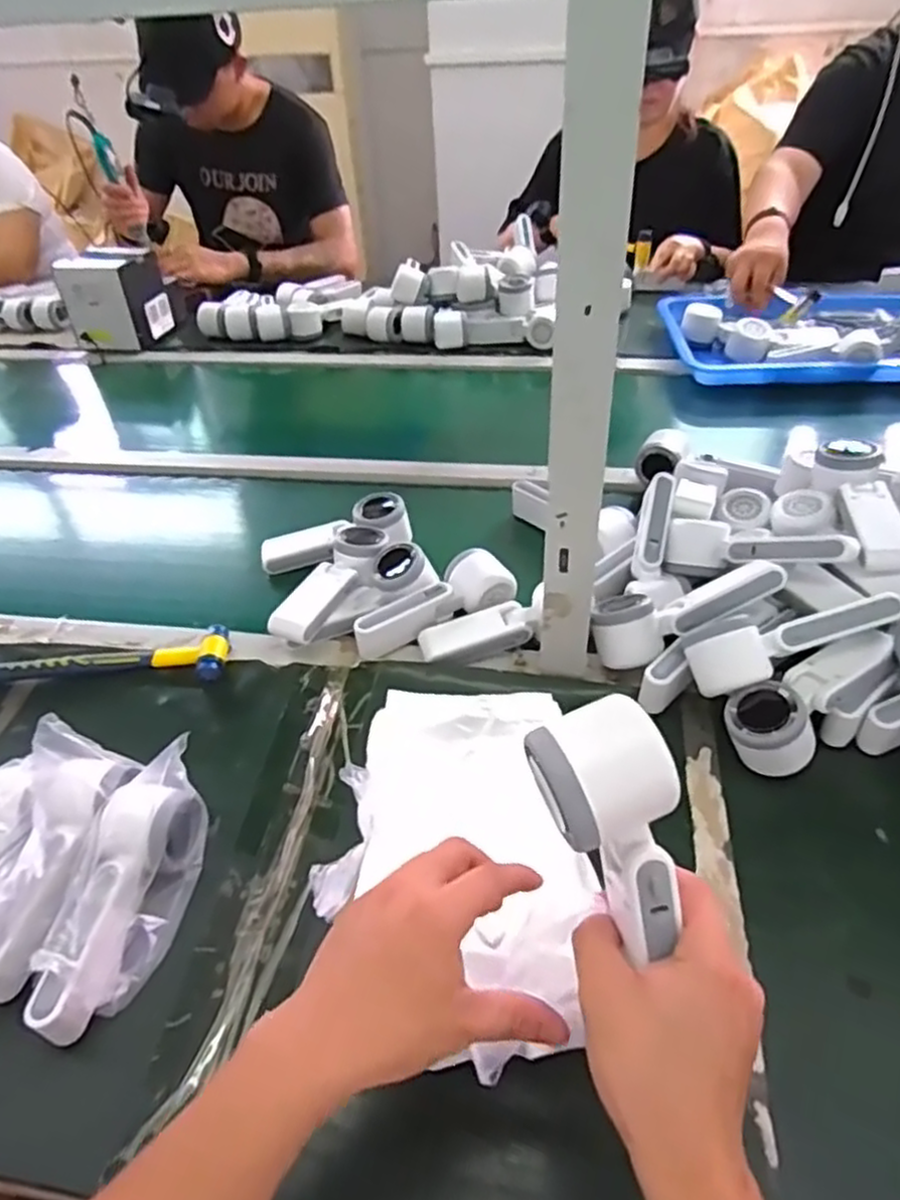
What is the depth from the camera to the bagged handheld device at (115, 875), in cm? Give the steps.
Opposite edges: (186, 734), (43, 1038)
True span across the view ≈ 23.3 cm
Span in pixels = sqrt((186 - 43)^2 + (1038 - 734)^2) = 336 px
Focal length ≈ 730 px
Depth = focal length * true span / span in pixels = 730 * 23.3 / 336 = 50.6 cm
